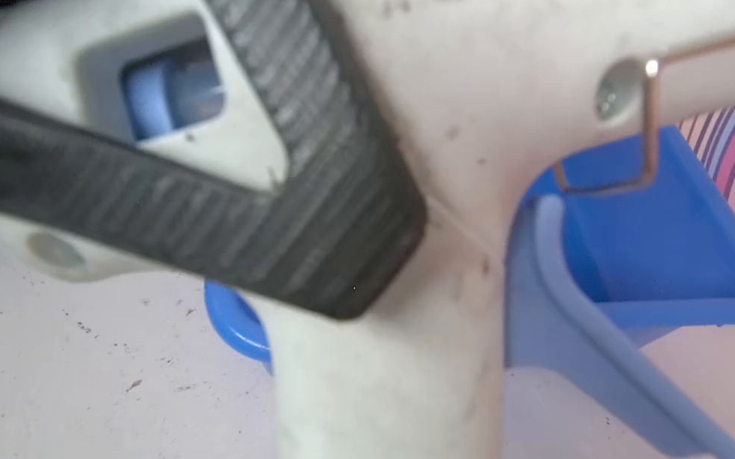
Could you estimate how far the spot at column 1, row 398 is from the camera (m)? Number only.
0.352
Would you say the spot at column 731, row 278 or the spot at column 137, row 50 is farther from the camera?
spot at column 731, row 278
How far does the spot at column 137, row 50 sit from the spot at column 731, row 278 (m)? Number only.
0.425
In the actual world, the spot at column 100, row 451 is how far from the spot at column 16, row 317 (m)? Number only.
0.119
